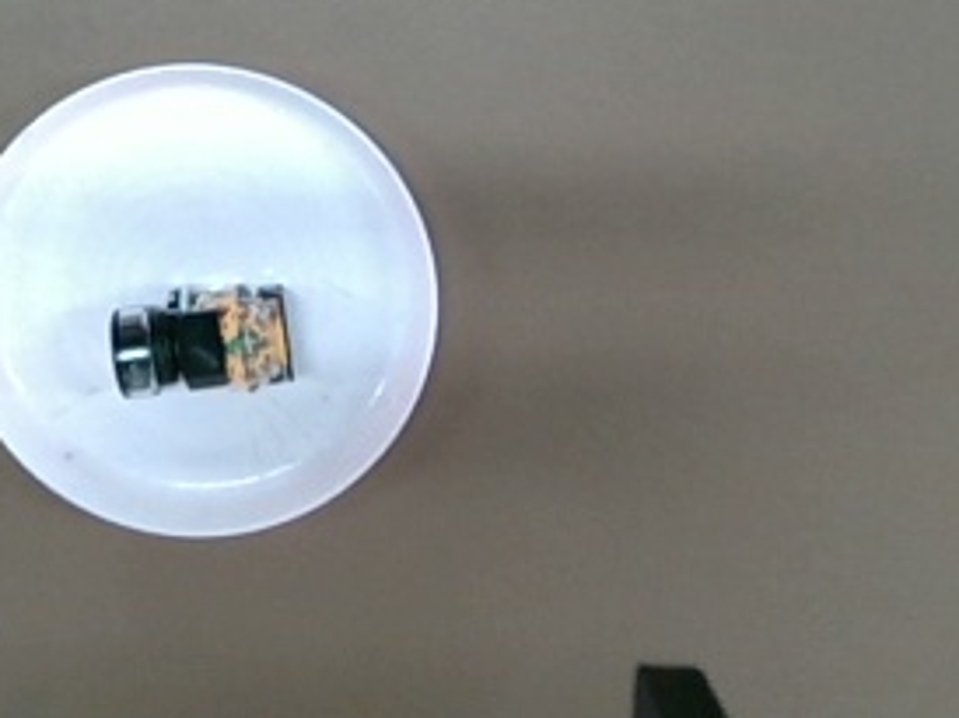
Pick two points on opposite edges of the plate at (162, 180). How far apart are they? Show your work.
Real size ≈ 18.4 cm
Opposite edges: (194, 64), (194, 534)
Size in pixels = 534 − 64 = 470 px
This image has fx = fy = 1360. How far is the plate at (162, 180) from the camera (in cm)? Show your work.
Distance from the camera = focal length × real size ÷ size in pixels = 1360 × 18.4 ÷ 470 = 53.2 cm
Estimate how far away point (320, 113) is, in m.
0.510
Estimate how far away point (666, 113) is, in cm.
52.5
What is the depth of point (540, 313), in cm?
53.8
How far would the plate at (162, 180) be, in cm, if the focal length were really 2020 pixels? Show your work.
Distance from the camera = focal length × real size ÷ size in pixels = 2020 × 18.4 ÷ 470 = 79.1 cm
